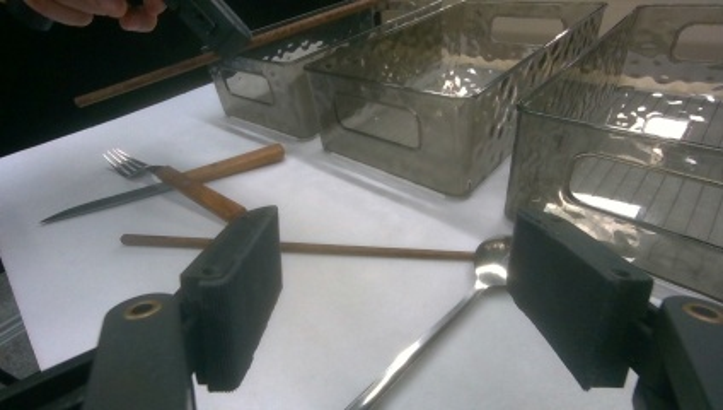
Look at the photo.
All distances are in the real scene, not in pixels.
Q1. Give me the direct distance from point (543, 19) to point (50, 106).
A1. 24.8 inches

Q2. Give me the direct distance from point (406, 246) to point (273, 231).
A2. 6.1 inches

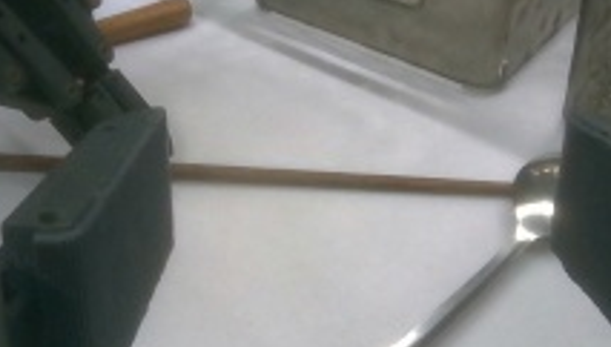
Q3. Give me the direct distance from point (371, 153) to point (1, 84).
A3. 5.2 inches

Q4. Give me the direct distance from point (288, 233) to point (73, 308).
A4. 6.0 inches

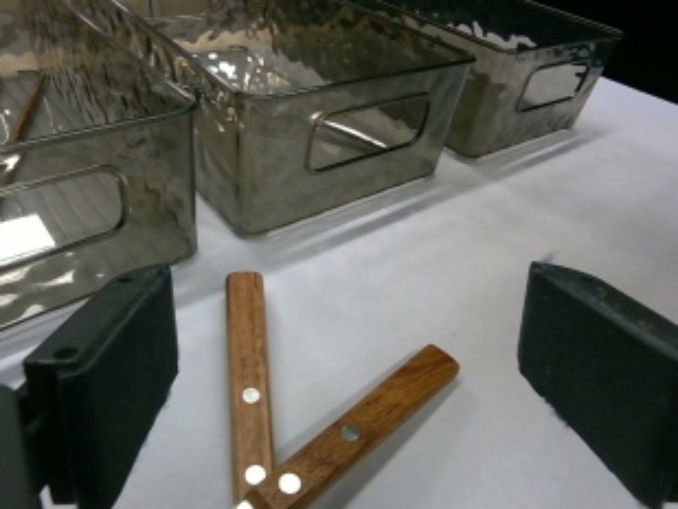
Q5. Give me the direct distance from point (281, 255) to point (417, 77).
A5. 4.5 inches

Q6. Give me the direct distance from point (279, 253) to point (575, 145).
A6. 11.1 inches

